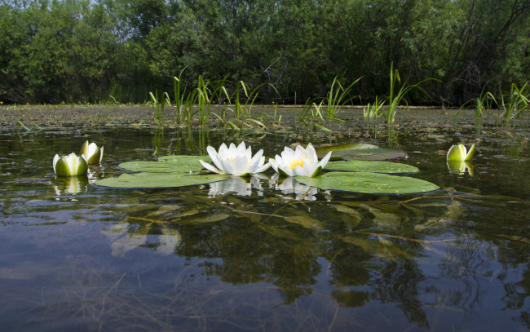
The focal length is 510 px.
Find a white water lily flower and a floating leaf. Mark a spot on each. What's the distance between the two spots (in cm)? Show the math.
White water lily flower: at (236, 160), depth ≈ 80.3 cm
Floating leaf: at (368, 182), depth ≈ 75.4 cm
Gap in the image plane ≈ 20.3 cm
Depth gap = 80.3 − 75.4 = 4.9 cm
Straight-line distance = √(gap in the image plane² + depth gap²) = √(20.3² + 4.9²) = 20.9 cm
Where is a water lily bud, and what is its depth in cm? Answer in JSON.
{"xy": [69, 165], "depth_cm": 82.0}
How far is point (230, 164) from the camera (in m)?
0.81
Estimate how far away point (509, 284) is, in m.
0.45
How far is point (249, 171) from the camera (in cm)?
82.7
